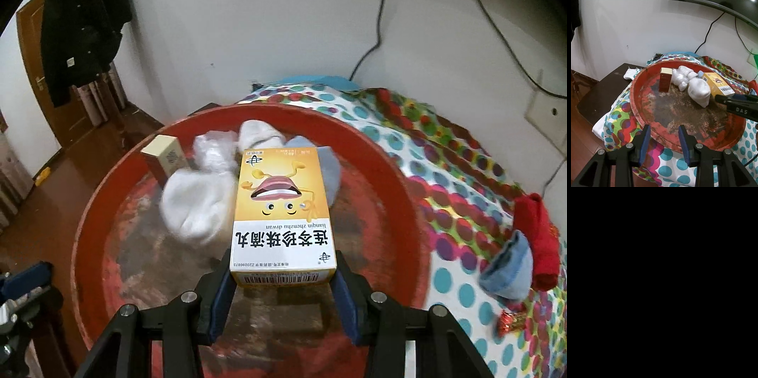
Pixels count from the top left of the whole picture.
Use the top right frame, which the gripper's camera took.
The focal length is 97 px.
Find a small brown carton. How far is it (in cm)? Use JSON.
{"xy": [664, 81], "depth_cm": 24.1}
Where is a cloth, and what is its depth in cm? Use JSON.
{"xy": [676, 164], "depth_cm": 14.9}
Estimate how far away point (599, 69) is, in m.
0.876
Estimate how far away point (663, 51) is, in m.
0.510
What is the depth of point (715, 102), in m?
0.265
